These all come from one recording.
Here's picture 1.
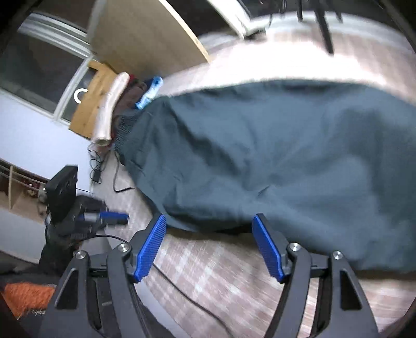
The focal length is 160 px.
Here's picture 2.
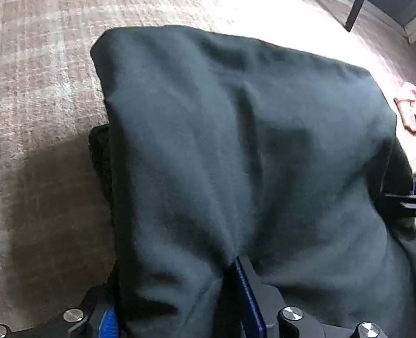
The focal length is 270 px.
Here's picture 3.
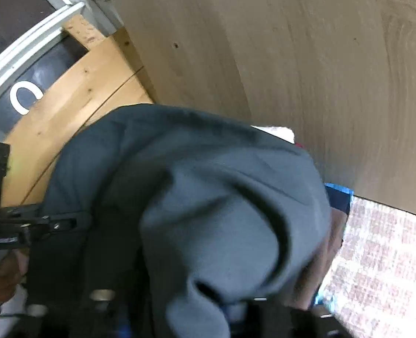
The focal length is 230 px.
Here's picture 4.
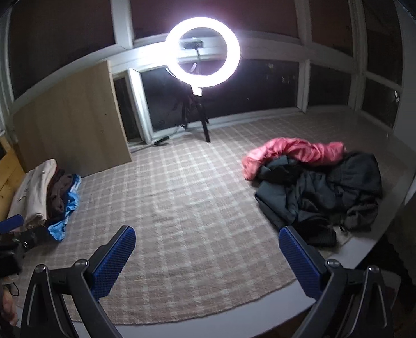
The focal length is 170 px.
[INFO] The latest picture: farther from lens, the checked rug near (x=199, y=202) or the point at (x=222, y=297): the checked rug near (x=199, y=202)
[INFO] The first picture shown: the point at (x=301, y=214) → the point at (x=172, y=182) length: 0.177 m
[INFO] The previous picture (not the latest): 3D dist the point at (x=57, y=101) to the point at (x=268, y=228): 0.442 m
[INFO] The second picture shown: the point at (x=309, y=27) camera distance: 0.281 m
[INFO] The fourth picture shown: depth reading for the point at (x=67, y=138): 0.431 m
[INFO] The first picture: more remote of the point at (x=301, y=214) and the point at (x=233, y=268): the point at (x=233, y=268)
